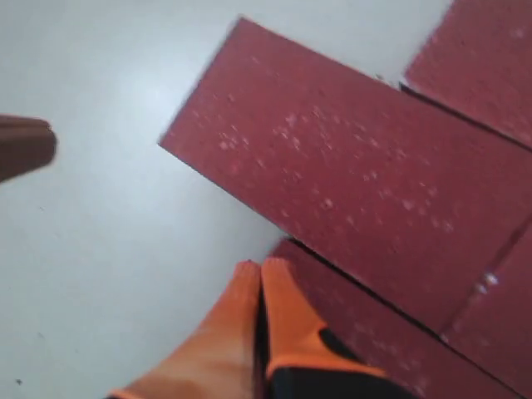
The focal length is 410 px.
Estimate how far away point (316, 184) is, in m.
0.265
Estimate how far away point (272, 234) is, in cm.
32.2
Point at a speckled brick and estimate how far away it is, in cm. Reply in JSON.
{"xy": [407, 195], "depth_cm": 24.9}
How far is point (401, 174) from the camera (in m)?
0.251
